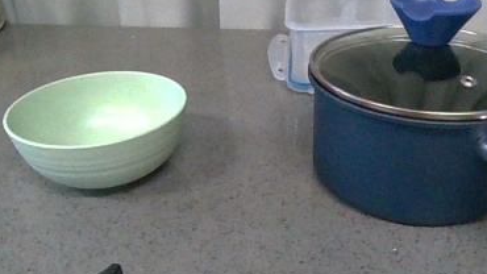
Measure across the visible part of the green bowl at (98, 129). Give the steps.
Physical size ~ 12.5 cm
Edges: (4, 129), (182, 129)
Size in the image = 182 - 4 = 178 px
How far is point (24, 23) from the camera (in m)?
0.78
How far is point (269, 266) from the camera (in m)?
0.33
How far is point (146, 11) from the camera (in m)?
0.75
